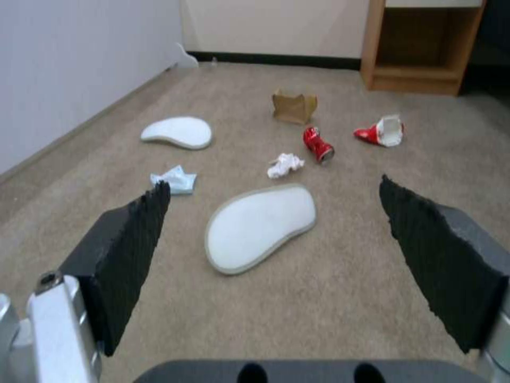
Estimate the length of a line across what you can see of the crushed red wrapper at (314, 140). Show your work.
True size ≈ 11.1 cm
Edges: (306, 129), (328, 158)
Size in pixels = sqrt((328 - 306)^2 + (158 - 129)^2) = 36 px
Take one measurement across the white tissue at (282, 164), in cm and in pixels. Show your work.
True size ≈ 10.5 cm
Edges: (267, 172), (298, 157)
Size in pixels = sqrt((298 - 267)^2 + (172 - 157)^2) = 34 px
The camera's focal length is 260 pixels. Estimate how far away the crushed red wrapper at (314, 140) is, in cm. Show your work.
Depth = focal length * true size / size in pixels = 260 * 11.1 / 36 = 80.2 cm
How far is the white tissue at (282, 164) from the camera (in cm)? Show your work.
Depth = focal length * true size / size in pixels = 260 * 10.5 / 34 = 80.3 cm
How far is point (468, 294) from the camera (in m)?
0.08
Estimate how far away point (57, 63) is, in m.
0.88
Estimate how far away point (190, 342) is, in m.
0.42
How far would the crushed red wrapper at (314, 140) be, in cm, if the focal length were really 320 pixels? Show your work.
Depth = focal length * true size / size in pixels = 320 * 11.1 / 36 = 98.7 cm
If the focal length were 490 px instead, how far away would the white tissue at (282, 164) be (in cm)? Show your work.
Depth = focal length * true size / size in pixels = 490 * 10.5 / 34 = 151.3 cm
